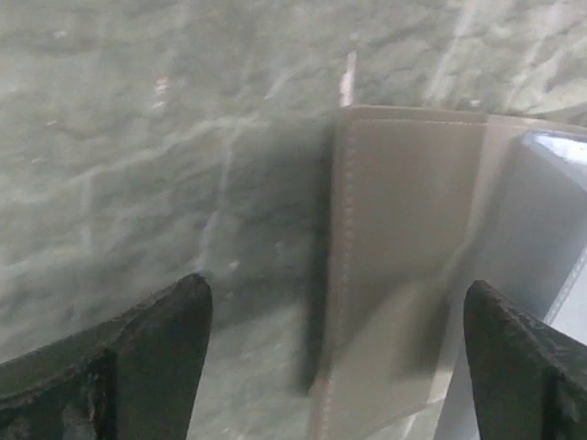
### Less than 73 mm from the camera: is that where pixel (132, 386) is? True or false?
false

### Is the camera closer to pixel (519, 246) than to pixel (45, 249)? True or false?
false

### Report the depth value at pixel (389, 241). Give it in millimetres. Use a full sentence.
The camera is separated from pixel (389, 241) by 170 mm.

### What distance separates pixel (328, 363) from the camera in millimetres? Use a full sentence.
In camera coordinates, pixel (328, 363) has a depth of 177 mm.

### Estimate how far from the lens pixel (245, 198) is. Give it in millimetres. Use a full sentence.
The picture puts pixel (245, 198) at a depth of 153 mm.

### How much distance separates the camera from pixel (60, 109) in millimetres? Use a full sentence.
The estimated depth of pixel (60, 109) from the camera is 131 mm.

